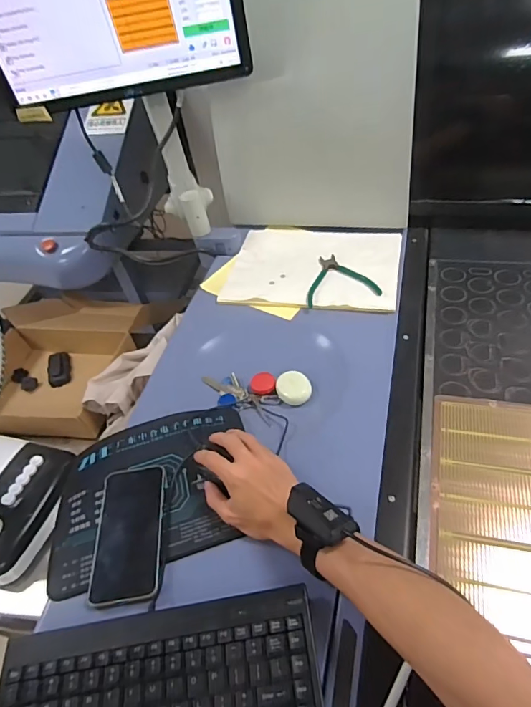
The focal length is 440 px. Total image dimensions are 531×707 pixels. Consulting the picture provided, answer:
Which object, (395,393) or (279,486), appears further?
(395,393)

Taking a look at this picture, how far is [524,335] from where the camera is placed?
644mm

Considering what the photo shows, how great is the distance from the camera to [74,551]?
517mm

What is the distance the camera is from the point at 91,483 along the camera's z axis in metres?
0.574

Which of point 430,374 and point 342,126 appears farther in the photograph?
point 342,126

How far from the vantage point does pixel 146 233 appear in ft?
7.970

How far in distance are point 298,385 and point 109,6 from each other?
579 mm

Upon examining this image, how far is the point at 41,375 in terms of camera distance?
3.820 feet

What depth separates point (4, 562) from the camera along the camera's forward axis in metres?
0.757

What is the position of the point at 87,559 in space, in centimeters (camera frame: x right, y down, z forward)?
(-19.9, 23.3, 49.5)

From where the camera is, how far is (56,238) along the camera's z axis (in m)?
1.359

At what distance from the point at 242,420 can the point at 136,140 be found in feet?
3.996

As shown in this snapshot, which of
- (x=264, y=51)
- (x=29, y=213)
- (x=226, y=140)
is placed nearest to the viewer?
(x=264, y=51)

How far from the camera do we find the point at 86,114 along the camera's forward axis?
58.74 inches

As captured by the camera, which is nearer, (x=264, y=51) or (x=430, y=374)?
(x=430, y=374)

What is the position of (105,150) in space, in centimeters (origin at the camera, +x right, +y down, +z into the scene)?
(-47.8, -60.8, 142.3)

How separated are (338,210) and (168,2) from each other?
0.428 m

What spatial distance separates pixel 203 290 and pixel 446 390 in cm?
45.8

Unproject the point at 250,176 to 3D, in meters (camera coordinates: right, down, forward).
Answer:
(-0.026, -0.345, 0.903)

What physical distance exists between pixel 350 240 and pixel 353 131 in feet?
0.615

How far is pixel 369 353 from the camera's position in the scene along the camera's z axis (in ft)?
2.189

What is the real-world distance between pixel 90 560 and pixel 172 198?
0.674 meters

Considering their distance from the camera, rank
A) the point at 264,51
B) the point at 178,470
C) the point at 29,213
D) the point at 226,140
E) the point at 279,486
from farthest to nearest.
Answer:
1. the point at 29,213
2. the point at 226,140
3. the point at 264,51
4. the point at 178,470
5. the point at 279,486
